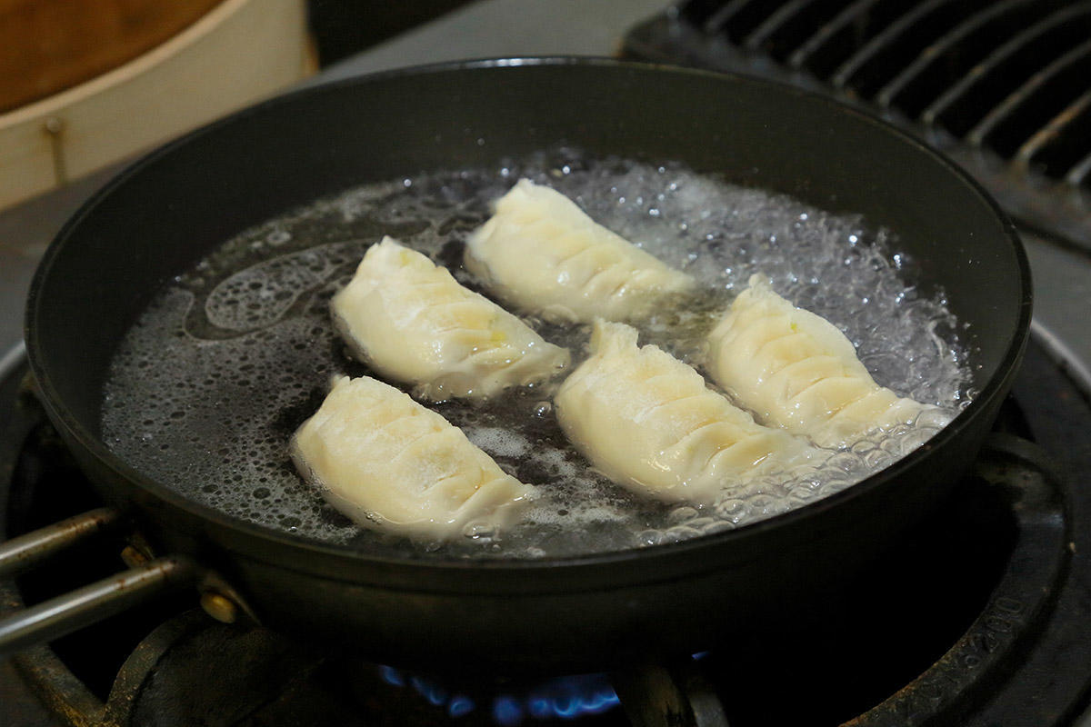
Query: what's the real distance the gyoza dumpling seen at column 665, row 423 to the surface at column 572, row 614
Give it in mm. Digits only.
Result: 93
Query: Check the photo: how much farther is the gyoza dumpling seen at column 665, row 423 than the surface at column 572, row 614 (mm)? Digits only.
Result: 77
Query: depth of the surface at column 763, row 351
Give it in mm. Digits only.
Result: 510
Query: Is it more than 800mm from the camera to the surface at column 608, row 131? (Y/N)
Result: N
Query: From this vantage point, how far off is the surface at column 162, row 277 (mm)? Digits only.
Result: 569
